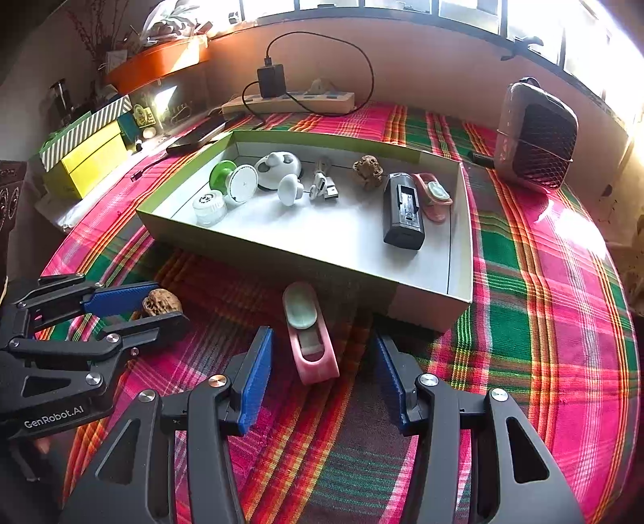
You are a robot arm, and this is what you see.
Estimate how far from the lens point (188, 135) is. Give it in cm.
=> 32.2 cm
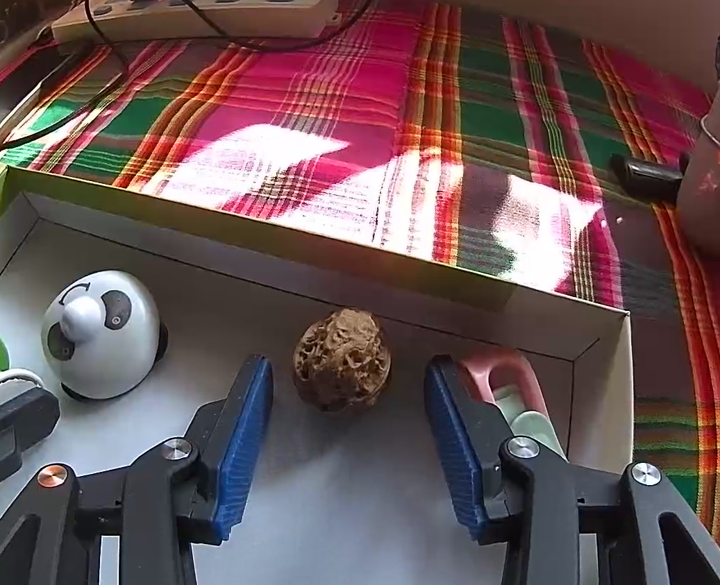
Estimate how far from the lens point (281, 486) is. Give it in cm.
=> 11.3 cm
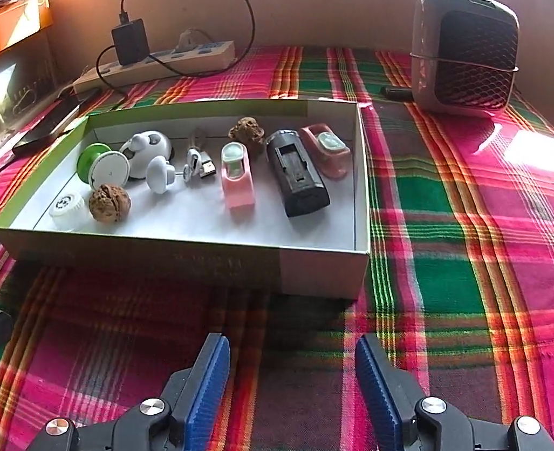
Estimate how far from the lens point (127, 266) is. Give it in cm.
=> 16.3 cm
